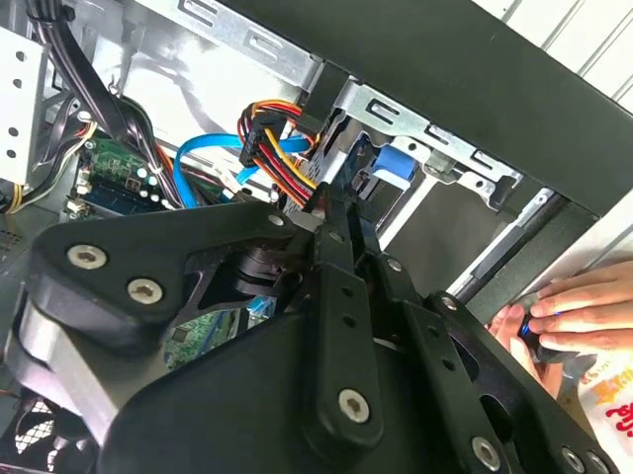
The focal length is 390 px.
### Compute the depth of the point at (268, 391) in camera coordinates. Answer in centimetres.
6.6 centimetres

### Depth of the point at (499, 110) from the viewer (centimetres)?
13.7 centimetres

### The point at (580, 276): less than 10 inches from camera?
nope

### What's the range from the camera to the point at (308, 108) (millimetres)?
139 millimetres

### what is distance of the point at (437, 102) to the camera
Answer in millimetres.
136 millimetres

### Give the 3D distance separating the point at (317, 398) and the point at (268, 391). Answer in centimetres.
1.0 centimetres

